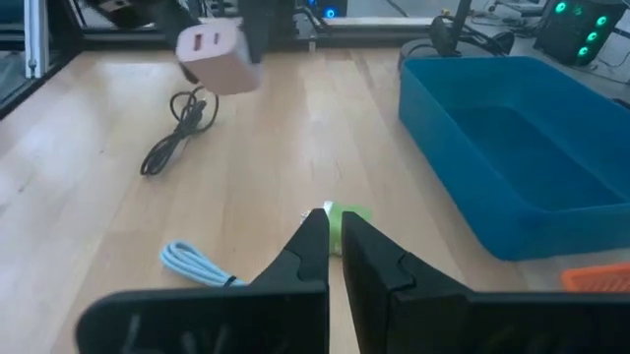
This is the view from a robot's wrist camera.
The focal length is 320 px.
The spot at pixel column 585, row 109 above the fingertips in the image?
Yes
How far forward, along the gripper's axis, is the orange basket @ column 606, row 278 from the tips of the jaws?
6.1 cm
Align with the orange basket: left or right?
Right
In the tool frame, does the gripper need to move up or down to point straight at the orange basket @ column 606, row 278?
Down
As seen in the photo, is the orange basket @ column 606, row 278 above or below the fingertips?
Below
